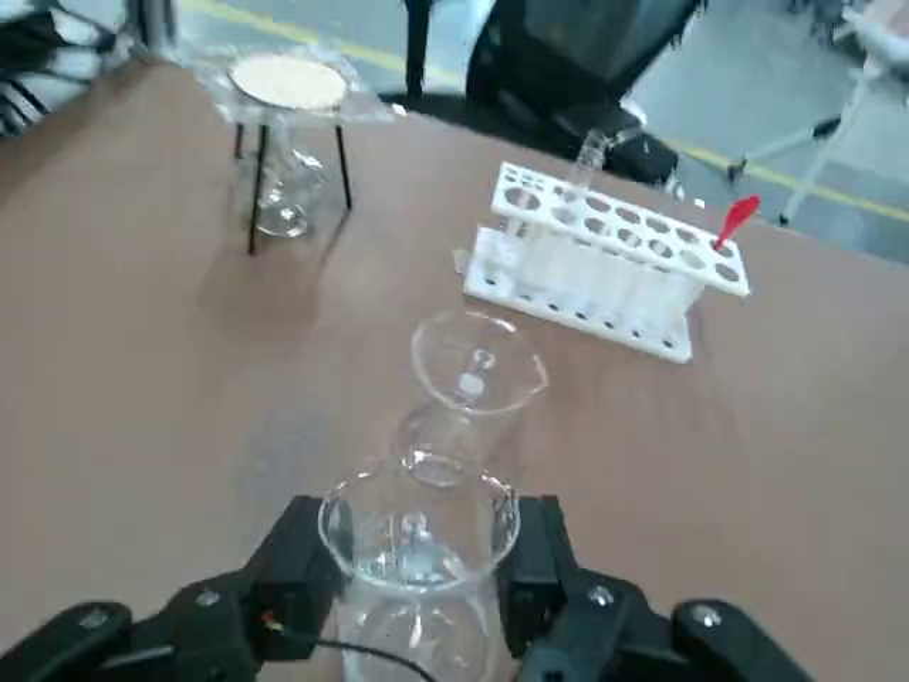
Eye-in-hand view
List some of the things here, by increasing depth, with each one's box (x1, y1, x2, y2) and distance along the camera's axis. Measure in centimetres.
black metal tripod stand: [233, 124, 352, 256], 39.9 cm
white round gauze pad: [230, 54, 347, 111], 40.8 cm
red plastic dropper: [713, 195, 760, 250], 45.9 cm
white test tube rack: [463, 162, 750, 364], 46.9 cm
black office chair: [383, 0, 706, 185], 136.9 cm

